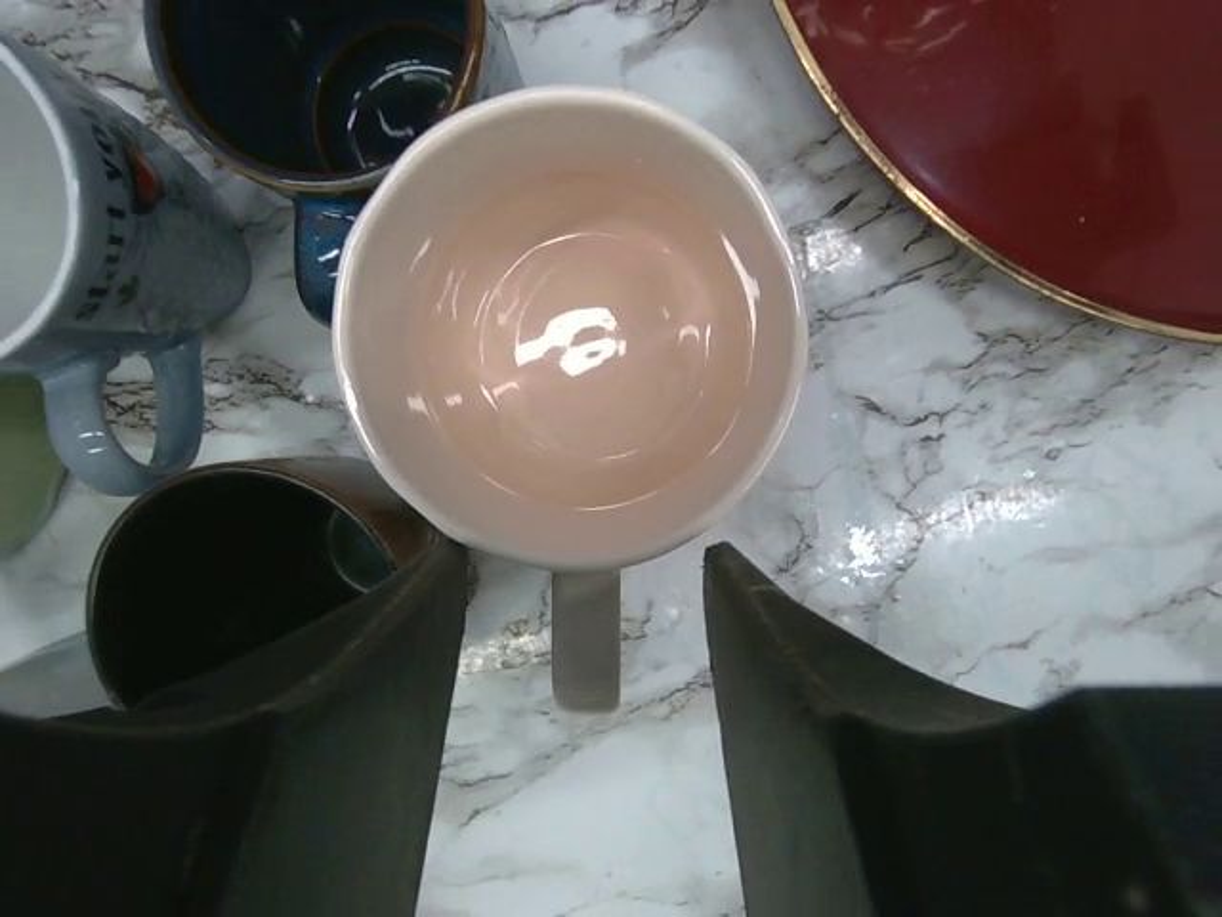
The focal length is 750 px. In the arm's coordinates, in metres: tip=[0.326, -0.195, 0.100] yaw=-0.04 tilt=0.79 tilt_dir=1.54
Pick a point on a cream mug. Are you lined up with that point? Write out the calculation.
Cream mug: pixel (478, 363)
Going straight down, the gripper lands at: (584, 562)
Error right in the image ≈ -0.026 m
Error up in the image ≈ 0.041 m
Image right, in the arm's axes = (cos(yaw), sin(yaw)) = (cos(-0.04), sin(-0.04)) = (0.999, -0.040)
Image up, in the arm's axes = (-sin(yaw), cos(yaw)) = (0.040, 0.999)
Move = error right * image right + error up * image up = -0.026 * (0.999, -0.040) + 0.041 * (0.040, 0.999) = (-0.024, 0.042) m
Target = tip + move = (0.326, -0.195) + (-0.024, 0.042) = (0.302, -0.153) m
Distance to move = sqrt((-0.024)^2 + 0.042^2) = 0.048 m
Lined up (within 0.02 m)? 0.048 >= 0.02, so no
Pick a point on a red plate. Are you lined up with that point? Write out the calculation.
Red plate: pixel (1051, 128)
Going straight down, the gripper lands at: (584, 562)
Error right in the image ≈ 0.128 m
Error up in the image ≈ 0.109 m
Image right, in the arm's axes = (cos(yaw), sin(yaw)) = (cos(-0.04), sin(-0.04)) = (0.999, -0.040)
Image up, in the arm's axes = (-sin(yaw), cos(yaw)) = (0.040, 0.999)
Move = error right * image right + error up * image up = 0.128 * (0.999, -0.040) + 0.109 * (0.040, 0.999) = (0.132, 0.104) m
Target = tip + move = (0.326, -0.195) + (0.132, 0.104) = (0.458, -0.091) m
Distance to move = sqrt(0.132^2 + 0.104^2) = 0.168 m
Lined up (within 0.02 m)? 0.168 >= 0.02, so no
